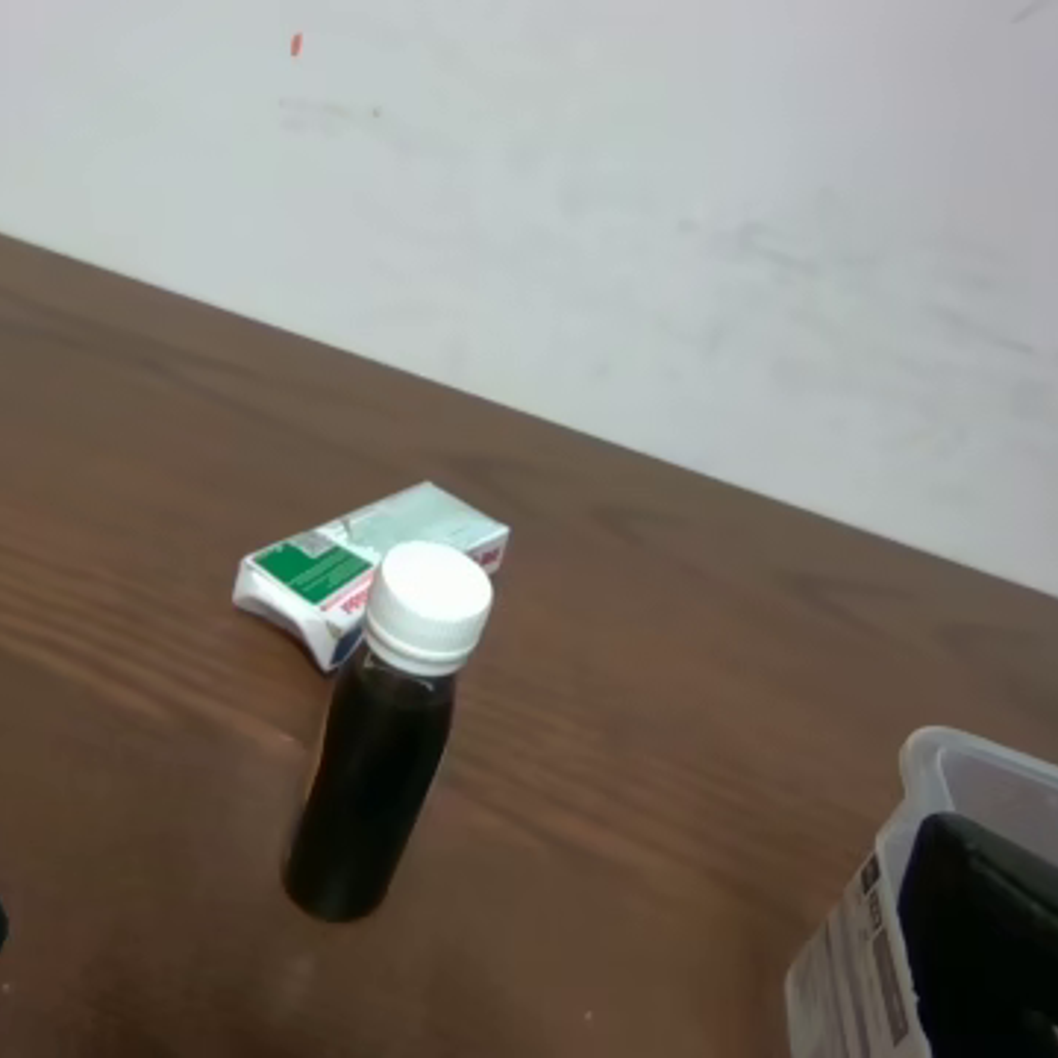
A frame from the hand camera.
**Question:** How wide does the dark bottle measure (cm)?
**Answer:** 3.0 cm.

**Question:** Estimate how far from the lens the dark bottle is. I need it in cm.
**Answer:** 23.0 cm.

